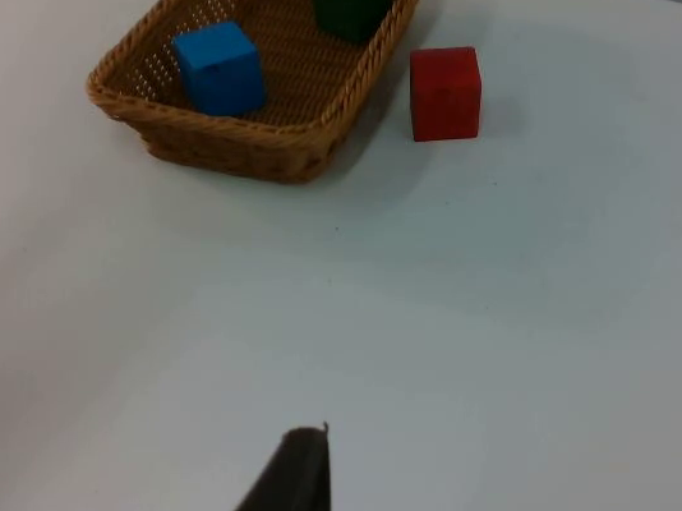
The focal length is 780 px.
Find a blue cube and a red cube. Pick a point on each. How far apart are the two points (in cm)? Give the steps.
Blue cube: pixel (220, 68), depth ≈ 56.9 cm
Red cube: pixel (445, 76), depth ≈ 56.2 cm
Difference across the image ≈ 16.3 cm
Depth difference = 56.9 − 56.2 = 0.7 cm
Straight-line distance = √(difference across the image² + depth difference²) = √(16.3² + 0.7²) = 16.3 cm
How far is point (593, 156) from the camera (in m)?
0.573
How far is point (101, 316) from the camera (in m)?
0.498
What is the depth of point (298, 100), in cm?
61.6
